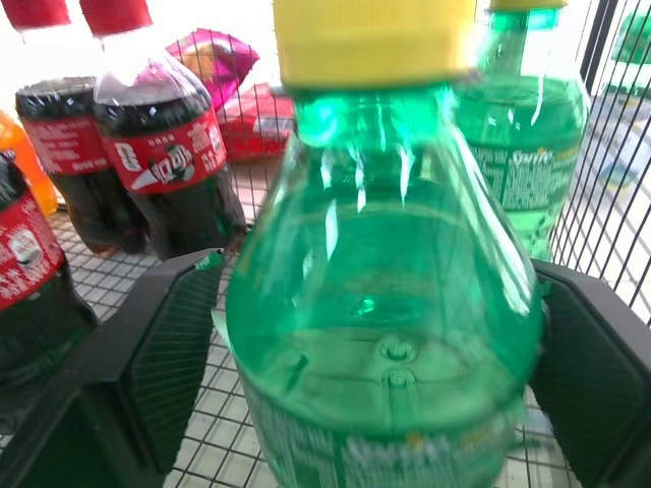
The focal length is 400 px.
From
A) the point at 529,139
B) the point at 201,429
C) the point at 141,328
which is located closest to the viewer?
the point at 141,328

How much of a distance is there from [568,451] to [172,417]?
0.231 ft

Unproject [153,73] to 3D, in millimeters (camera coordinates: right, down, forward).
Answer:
(-88, -88, 207)

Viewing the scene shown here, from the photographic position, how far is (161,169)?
0.704 ft

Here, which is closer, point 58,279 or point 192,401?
point 192,401

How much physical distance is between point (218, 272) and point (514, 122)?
126 mm

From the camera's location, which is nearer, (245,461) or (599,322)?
(599,322)

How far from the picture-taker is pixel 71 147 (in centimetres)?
23.6

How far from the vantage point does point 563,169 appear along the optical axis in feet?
0.53

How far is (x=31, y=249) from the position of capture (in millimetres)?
163

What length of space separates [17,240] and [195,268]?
12.3cm

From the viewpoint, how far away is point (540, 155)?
154mm

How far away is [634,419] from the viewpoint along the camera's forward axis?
2.30 inches

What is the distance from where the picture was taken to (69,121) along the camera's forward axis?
230 mm

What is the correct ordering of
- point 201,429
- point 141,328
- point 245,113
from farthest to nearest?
point 245,113, point 201,429, point 141,328

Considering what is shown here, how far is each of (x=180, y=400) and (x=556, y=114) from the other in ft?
0.52

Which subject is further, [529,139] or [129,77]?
[129,77]

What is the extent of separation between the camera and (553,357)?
0.07m

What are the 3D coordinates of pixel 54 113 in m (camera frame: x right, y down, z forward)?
(-0.153, -0.074, 0.227)

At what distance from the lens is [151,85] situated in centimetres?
20.6

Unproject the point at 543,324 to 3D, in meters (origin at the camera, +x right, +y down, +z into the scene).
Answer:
(0.041, 0.015, 0.074)

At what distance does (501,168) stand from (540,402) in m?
0.10

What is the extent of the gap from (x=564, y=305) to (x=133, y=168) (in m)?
0.21
